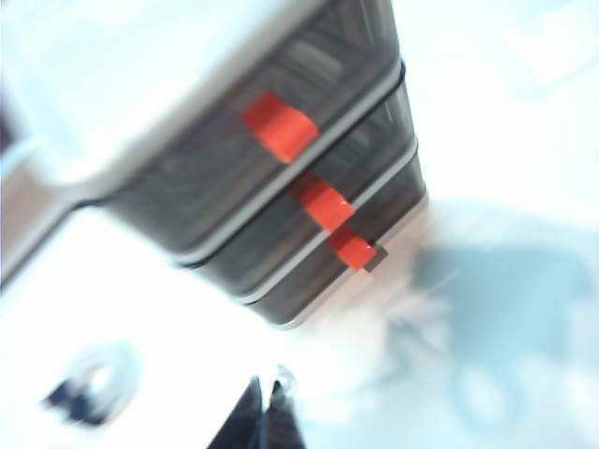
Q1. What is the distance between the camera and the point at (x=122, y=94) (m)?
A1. 0.143 metres

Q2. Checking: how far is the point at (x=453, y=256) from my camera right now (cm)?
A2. 24.2 centimetres

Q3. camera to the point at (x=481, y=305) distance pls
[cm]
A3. 22.5 centimetres

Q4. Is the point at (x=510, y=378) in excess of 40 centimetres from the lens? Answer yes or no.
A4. no

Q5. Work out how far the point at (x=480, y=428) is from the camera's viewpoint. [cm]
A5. 20.0 centimetres

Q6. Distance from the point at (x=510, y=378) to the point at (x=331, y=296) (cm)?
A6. 10.3 centimetres

